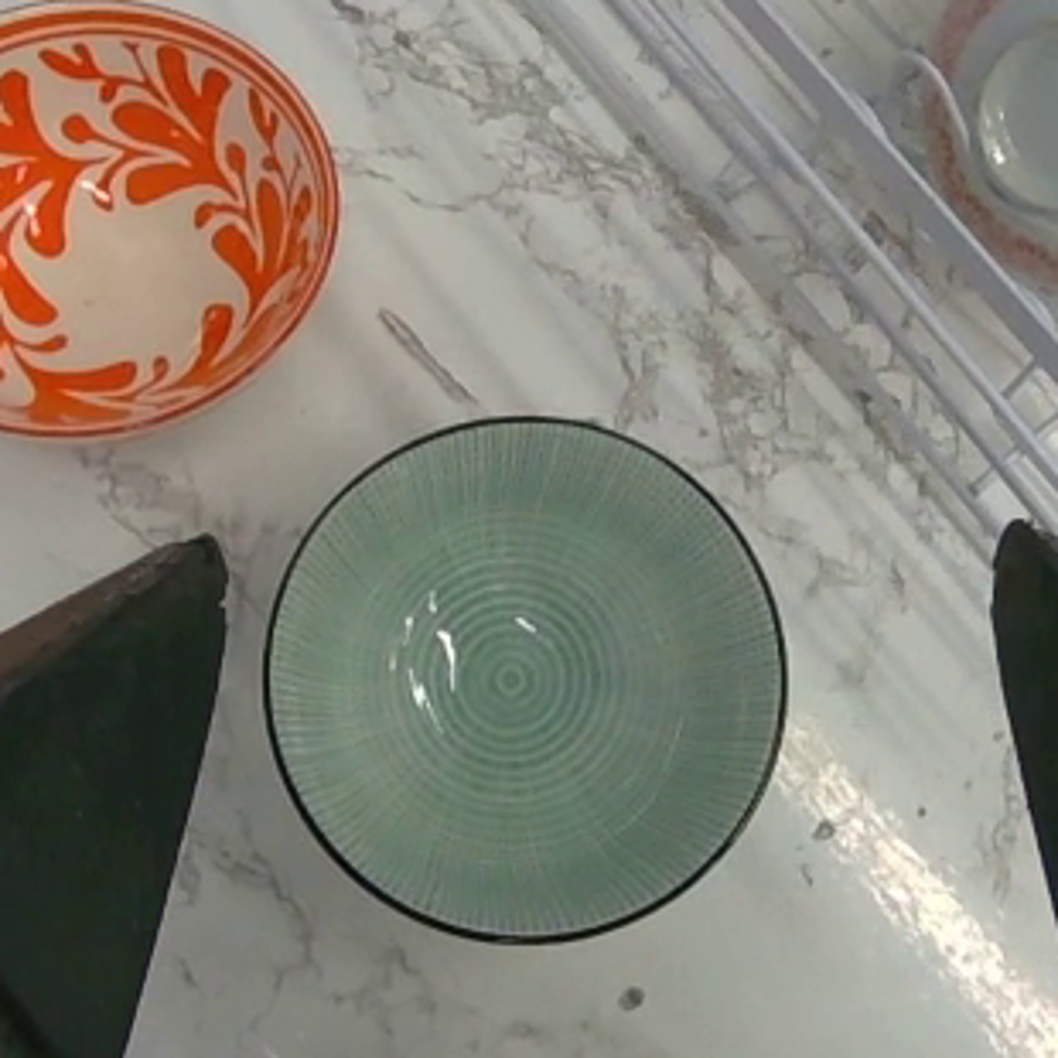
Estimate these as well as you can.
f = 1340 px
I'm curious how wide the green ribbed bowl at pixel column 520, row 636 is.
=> 0.111 metres
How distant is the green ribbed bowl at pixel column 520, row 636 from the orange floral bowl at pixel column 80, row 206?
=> 0.162 metres
